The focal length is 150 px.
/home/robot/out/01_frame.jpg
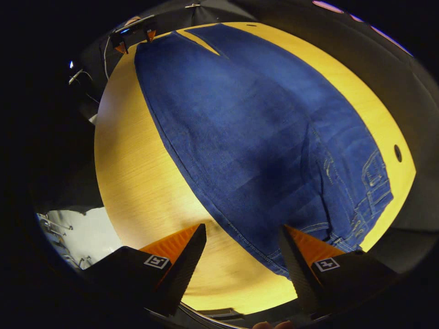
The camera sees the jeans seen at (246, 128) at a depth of 17.0 centimetres.
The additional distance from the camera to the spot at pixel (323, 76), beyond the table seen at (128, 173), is 2.9 centimetres.
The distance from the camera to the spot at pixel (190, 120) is 17.4 centimetres.
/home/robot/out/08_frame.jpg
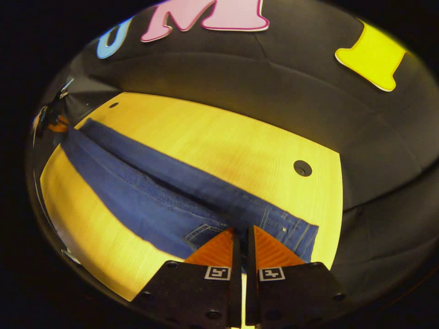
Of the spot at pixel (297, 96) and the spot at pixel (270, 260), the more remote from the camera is the spot at pixel (297, 96).
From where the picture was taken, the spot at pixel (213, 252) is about 8.7 centimetres away.
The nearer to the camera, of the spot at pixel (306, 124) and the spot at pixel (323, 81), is the spot at pixel (323, 81).
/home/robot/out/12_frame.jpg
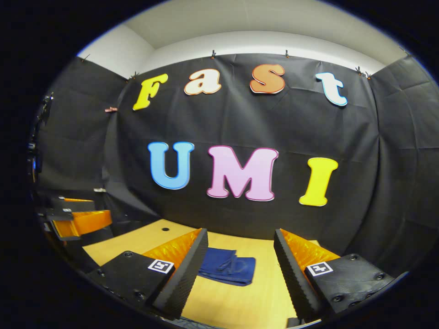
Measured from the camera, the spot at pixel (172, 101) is 83.9 centimetres away.
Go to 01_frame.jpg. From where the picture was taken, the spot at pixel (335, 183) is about 15.1 centimetres away.
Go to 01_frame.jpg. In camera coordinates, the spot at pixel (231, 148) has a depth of 16.6 centimetres.
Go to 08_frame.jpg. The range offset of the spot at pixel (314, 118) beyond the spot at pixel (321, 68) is 12.0 centimetres.
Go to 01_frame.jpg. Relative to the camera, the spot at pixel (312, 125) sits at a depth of 17.0 centimetres.
